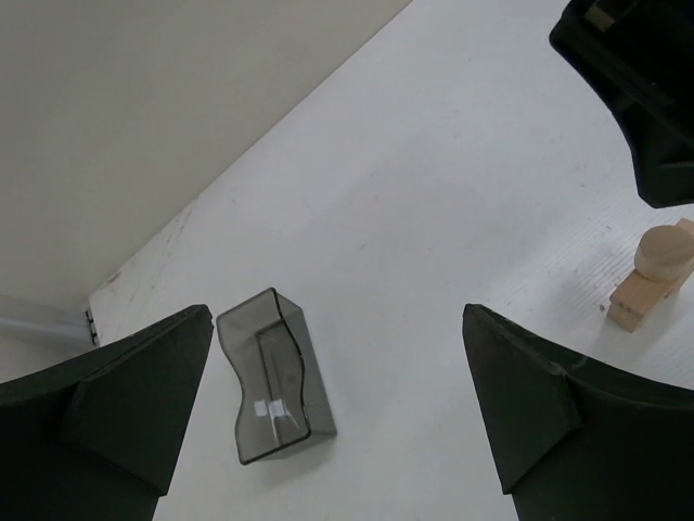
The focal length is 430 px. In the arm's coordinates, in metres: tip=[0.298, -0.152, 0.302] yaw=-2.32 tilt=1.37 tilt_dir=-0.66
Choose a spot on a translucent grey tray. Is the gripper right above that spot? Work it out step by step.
Translucent grey tray: pixel (285, 417)
Going straight down, the gripper lands at: (474, 411)
Gap right in the picture ≈ -0.201 m
Gap up in the picture ≈ 0.007 m
Picture right, in the arm's axes = (cos(yaw), sin(yaw)) = (cos(-2.32), sin(-2.32)) = (-0.681, -0.732)
Picture up, in the arm's axes = (-sin(yaw), cos(yaw)) = (0.732, -0.681)
Move = gap right × picture right + gap up × picture up = -0.201 × (-0.681, -0.732) + 0.007 × (0.732, -0.681) = (0.142, 0.142) m
Goal = tip + move = (0.298, -0.152) + (0.142, 0.142) = (0.440, -0.010) m
Length of the move = √(0.142² + 0.142²) = 0.201 m
Lined up (within 0.02 m)? 0.201 ≥ 0.02, so no
